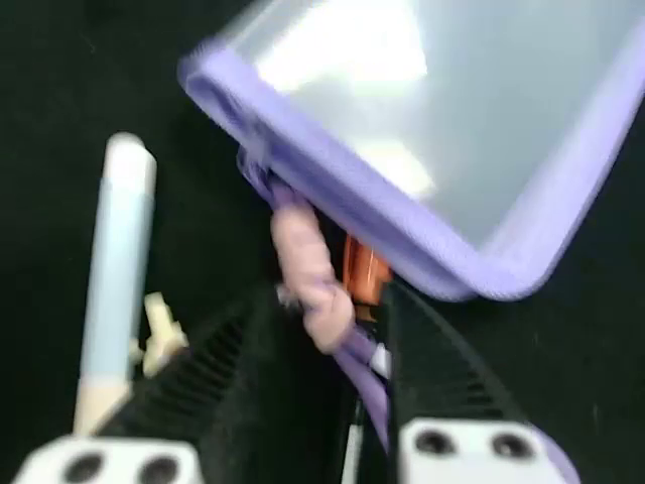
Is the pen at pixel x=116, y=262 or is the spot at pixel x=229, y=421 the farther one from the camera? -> I'd go with the pen at pixel x=116, y=262.
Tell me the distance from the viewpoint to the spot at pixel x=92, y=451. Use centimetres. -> Around 7.4cm.
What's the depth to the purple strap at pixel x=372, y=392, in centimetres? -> Maybe 13.7cm.
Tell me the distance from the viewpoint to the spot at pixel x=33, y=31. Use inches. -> About 5.7in.
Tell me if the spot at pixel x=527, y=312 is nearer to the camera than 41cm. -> Yep.
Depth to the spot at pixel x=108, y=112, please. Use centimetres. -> Estimated at 14.6cm.
